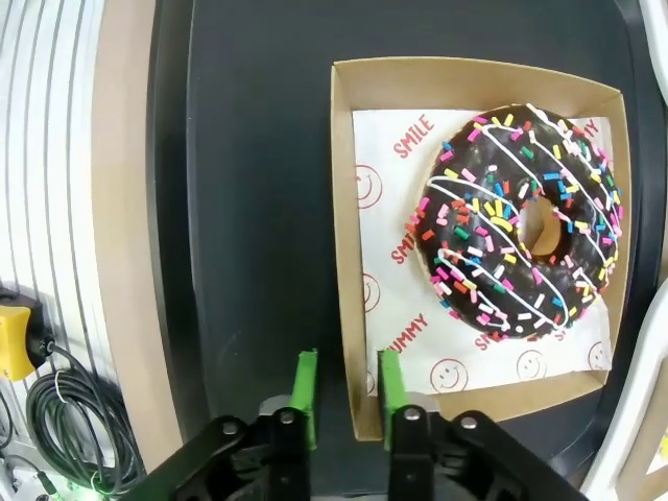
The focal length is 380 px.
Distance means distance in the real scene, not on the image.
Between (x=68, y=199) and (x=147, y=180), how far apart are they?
9.34 inches

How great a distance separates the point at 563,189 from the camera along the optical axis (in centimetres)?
12.3

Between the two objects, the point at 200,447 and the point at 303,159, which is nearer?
the point at 200,447

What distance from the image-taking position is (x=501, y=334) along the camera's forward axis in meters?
0.13

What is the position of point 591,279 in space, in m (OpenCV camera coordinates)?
(0.103, 0.008, 0.126)

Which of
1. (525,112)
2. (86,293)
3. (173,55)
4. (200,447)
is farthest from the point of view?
(86,293)

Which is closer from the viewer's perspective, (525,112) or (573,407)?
(525,112)

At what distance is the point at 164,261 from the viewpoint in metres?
0.16

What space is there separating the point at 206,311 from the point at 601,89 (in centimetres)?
21.0

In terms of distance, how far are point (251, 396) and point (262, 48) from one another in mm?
169

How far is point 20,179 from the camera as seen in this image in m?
0.30

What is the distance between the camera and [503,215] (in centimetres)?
12.3

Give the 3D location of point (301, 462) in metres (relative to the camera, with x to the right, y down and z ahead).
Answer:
(-0.008, 0.050, 0.082)

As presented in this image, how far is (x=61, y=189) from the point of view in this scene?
305 millimetres

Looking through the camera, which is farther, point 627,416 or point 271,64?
point 627,416

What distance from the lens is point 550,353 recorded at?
0.523 feet

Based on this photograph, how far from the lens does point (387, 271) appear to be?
0.498 ft

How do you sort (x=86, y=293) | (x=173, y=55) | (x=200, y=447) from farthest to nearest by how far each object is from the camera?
(x=86, y=293), (x=173, y=55), (x=200, y=447)

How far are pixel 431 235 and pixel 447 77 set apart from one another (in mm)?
59

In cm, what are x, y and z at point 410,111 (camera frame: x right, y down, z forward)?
(3.0, -5.9, 14.1)

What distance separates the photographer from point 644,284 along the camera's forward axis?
172 millimetres

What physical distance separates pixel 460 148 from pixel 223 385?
0.15 metres

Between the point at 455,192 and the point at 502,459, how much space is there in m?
0.09
